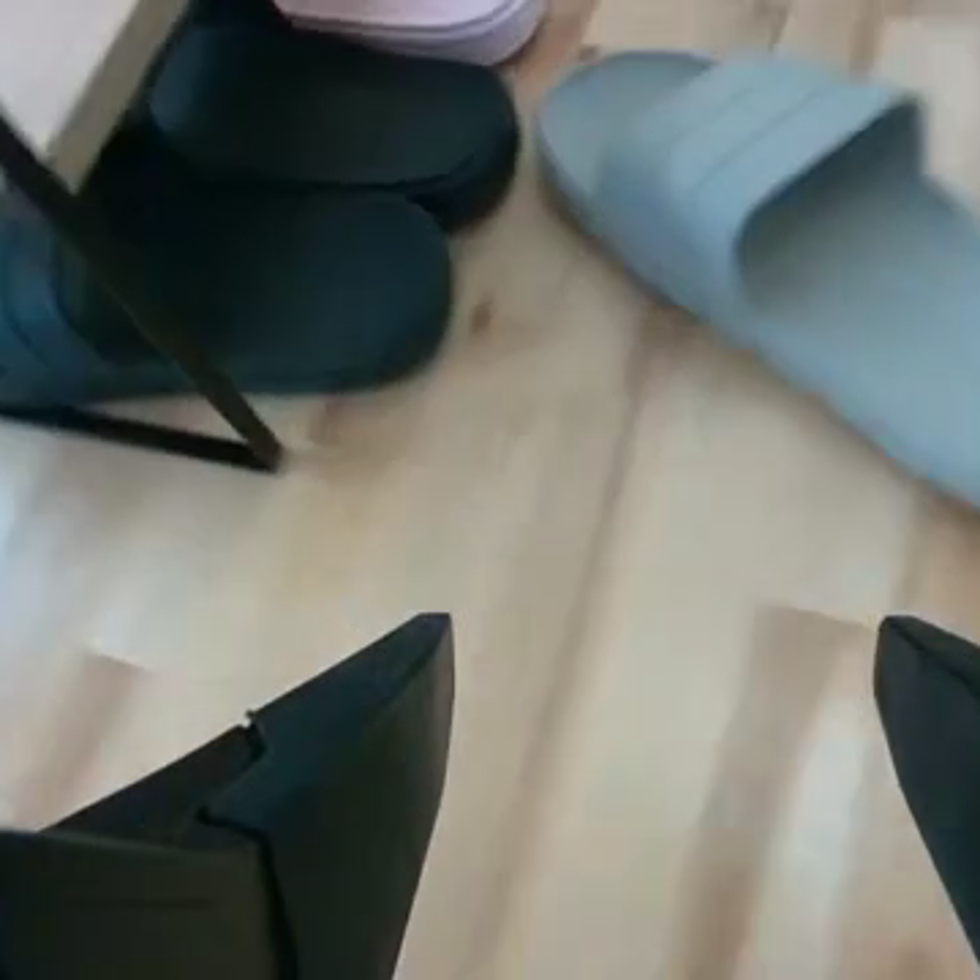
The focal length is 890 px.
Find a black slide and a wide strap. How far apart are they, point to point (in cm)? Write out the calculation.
Black slide: pixel (292, 110), depth ≈ 35.9 cm
Wide strap: pixel (758, 121), depth ≈ 29.5 cm
Difference in the image plane ≈ 18.1 cm
Depth difference = 35.9 − 29.5 = 6.4 cm
Straight-line distance = √(difference in the image plane² + depth difference²) = √(18.1² + 6.4²) = 19.2 cm
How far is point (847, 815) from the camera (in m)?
0.27
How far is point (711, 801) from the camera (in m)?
0.27
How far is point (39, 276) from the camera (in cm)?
30.3
